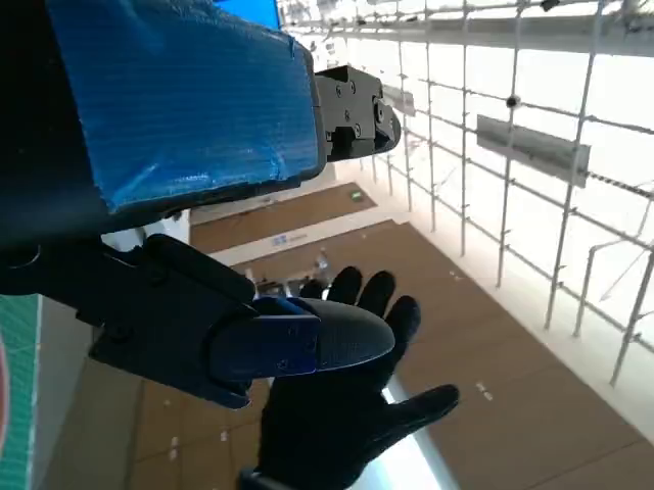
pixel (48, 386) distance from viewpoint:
1.71 m.
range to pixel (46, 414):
1.64 m.
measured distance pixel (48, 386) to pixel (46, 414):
0.12 m.
